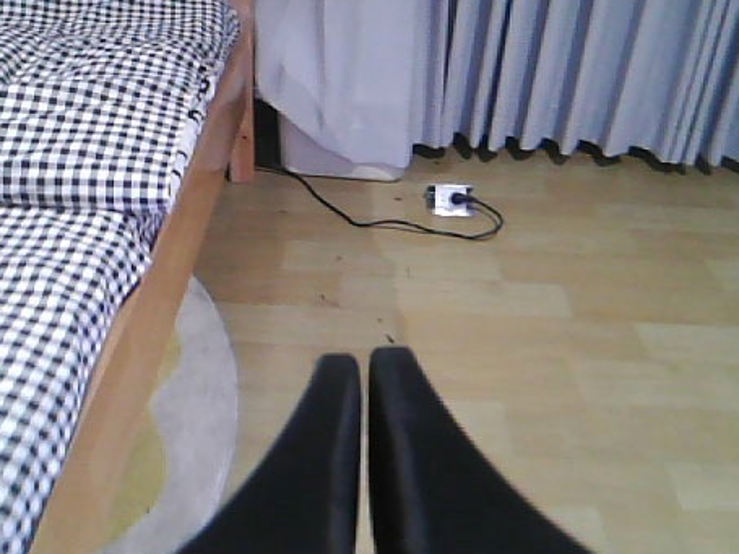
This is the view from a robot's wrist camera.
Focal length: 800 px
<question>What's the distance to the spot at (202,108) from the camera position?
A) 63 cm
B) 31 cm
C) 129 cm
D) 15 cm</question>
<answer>C</answer>
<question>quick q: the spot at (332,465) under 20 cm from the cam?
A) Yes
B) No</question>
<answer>A</answer>
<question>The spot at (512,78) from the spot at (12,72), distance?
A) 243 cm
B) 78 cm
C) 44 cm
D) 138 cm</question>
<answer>D</answer>
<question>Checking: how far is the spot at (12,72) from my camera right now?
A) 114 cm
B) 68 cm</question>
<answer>A</answer>
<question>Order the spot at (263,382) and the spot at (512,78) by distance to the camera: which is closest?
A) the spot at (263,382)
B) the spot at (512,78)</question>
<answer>A</answer>
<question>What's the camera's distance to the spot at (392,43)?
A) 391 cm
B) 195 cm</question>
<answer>B</answer>
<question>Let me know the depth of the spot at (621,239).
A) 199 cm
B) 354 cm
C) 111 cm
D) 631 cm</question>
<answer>A</answer>
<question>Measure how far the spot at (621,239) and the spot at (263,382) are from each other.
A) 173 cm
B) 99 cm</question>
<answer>B</answer>
